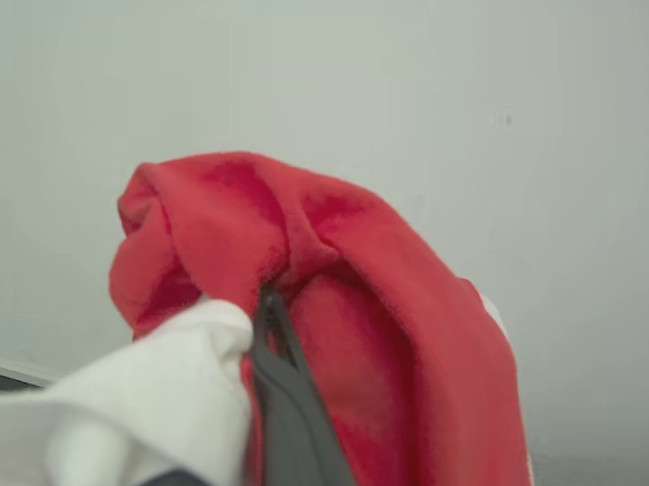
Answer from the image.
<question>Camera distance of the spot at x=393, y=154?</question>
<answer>The spot at x=393, y=154 sits about 59.1cm away.</answer>
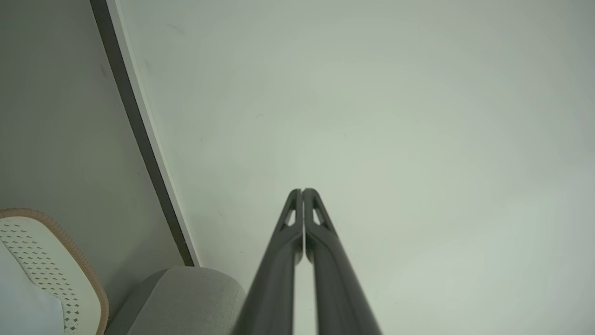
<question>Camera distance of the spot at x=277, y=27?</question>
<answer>The spot at x=277, y=27 sits about 52.1cm away.</answer>
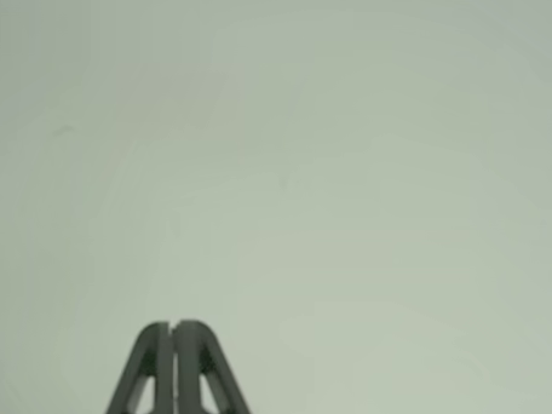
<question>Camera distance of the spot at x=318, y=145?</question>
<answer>The spot at x=318, y=145 sits about 66.1cm away.</answer>
